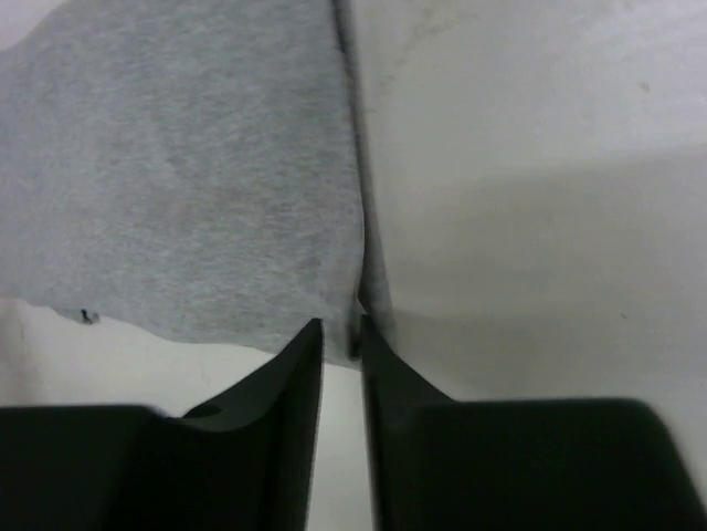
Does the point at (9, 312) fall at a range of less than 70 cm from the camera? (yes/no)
Yes
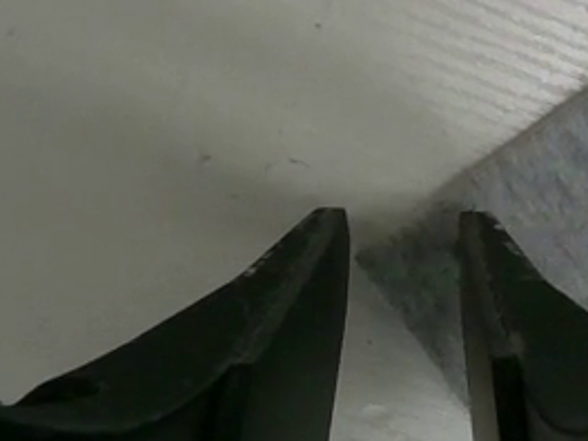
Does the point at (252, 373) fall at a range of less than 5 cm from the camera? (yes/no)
No
